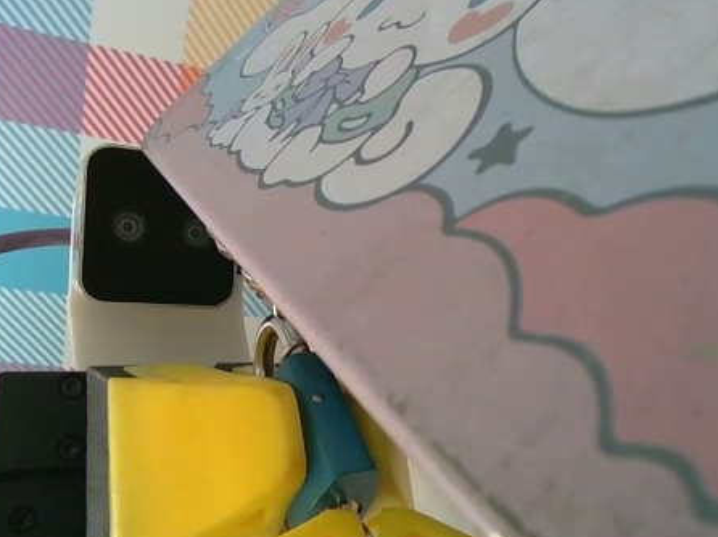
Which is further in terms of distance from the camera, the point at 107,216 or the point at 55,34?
the point at 55,34

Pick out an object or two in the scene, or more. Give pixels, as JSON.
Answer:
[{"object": "key", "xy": [363, 502]}]

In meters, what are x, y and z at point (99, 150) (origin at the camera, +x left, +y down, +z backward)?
(0.069, -0.031, -0.170)

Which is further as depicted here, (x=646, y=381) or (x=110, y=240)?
(x=110, y=240)

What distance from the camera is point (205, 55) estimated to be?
65.5cm

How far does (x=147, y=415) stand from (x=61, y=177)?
62.5 cm

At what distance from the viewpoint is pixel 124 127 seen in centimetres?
65.5

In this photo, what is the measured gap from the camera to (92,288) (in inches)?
6.62

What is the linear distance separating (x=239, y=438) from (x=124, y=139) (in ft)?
2.051

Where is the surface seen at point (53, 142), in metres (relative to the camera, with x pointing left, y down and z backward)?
(0.307, -0.127, -0.643)

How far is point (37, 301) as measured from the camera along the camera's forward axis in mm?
675

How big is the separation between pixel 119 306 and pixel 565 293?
149mm

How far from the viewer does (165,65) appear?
649 millimetres

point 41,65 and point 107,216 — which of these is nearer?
point 107,216

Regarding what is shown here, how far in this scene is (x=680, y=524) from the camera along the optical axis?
35 millimetres

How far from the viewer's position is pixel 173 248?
0.179 metres

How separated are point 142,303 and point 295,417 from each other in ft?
0.306

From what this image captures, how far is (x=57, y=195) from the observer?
657 millimetres
